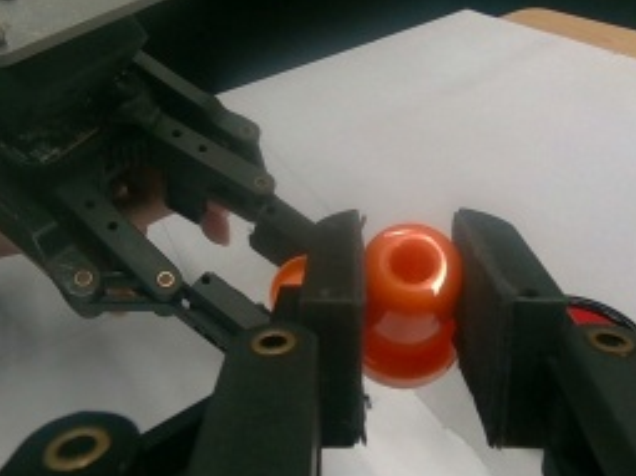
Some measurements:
### How far would I have to move to get from the surface at (562, 255) to the surface at (108, 78) in a straight line? Use mm. Just the number.
218

### what is distance of the surface at (597, 312) to the camera
Use mm. Just the number.
217

### distance from the surface at (597, 312) to the surface at (425, 41)? Use mm. Just the number.
380

